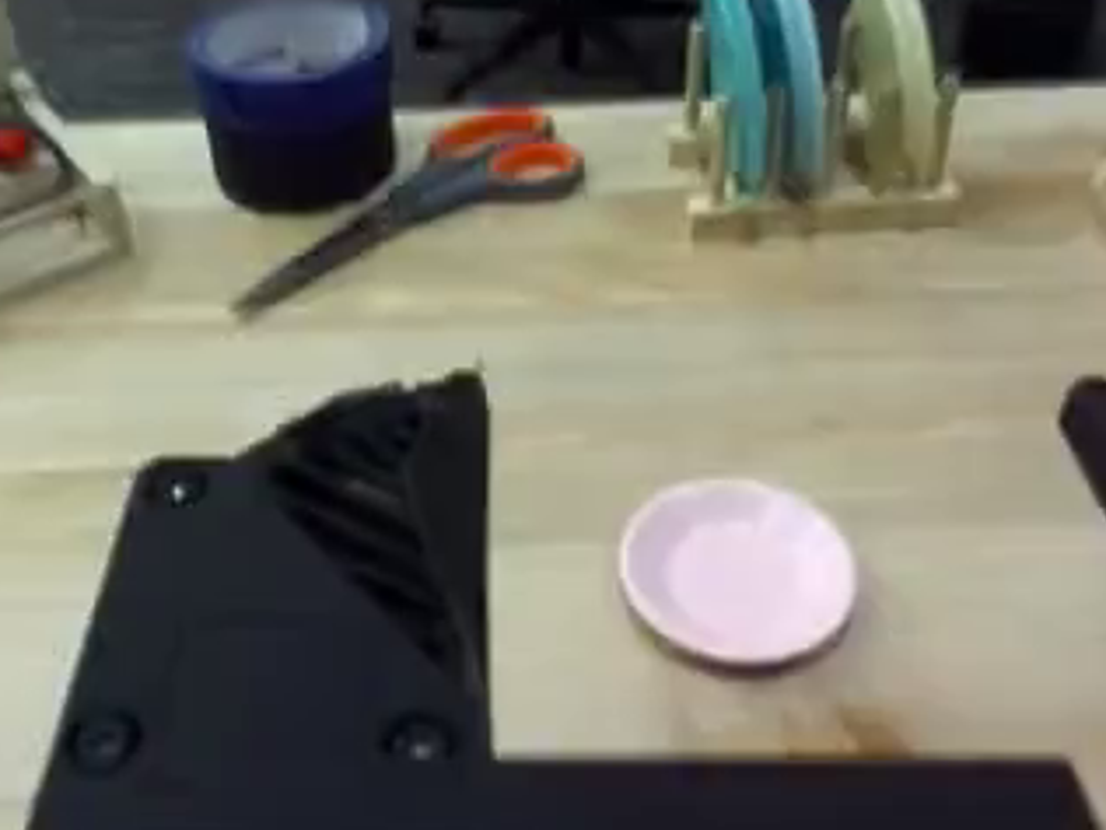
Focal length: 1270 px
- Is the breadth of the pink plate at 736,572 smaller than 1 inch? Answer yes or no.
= no
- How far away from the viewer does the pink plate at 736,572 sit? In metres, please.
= 0.440
